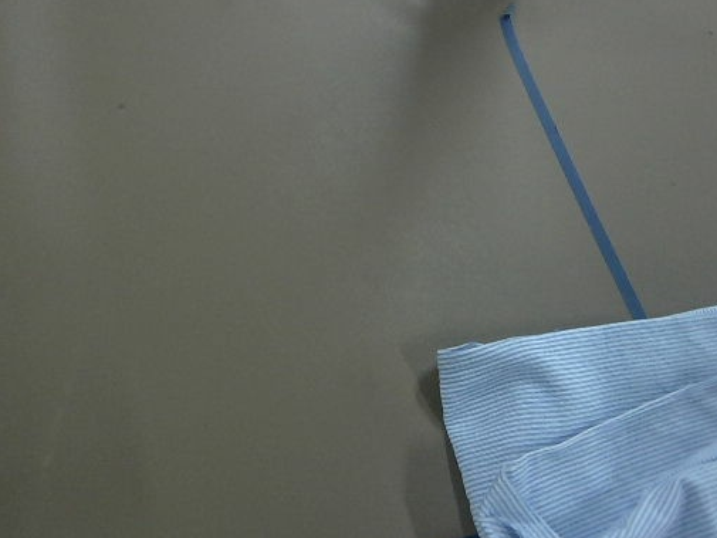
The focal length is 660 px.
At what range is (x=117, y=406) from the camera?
12.22 inches

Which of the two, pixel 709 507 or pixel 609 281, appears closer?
pixel 709 507

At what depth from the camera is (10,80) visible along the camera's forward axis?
38.3cm

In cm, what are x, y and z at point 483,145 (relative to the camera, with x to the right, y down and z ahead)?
(8.2, -8.1, 43.6)

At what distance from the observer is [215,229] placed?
1.199 ft

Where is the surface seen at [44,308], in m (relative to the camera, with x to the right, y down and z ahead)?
(-0.156, 0.020, 0.324)

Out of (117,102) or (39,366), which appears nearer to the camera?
(39,366)

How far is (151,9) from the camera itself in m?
0.431

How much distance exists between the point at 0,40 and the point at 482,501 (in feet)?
1.247

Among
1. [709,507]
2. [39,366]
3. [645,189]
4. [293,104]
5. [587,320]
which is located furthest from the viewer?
[645,189]

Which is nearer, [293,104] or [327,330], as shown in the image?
[327,330]

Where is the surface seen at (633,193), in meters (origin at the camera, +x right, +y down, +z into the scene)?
(0.182, -0.050, 0.444)

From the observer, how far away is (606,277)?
40.8 cm

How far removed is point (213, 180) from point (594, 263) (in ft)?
0.773

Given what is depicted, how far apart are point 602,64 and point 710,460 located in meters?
0.291

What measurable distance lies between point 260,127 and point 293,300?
118mm

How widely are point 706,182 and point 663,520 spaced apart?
243 mm

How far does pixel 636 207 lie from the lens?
43.9 cm

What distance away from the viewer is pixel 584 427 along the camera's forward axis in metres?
0.349

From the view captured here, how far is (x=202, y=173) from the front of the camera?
1.250 ft

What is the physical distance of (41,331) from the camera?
0.319 metres

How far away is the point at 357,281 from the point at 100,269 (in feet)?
0.450

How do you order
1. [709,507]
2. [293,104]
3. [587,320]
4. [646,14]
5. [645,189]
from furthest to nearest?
[646,14] > [645,189] > [293,104] > [587,320] > [709,507]
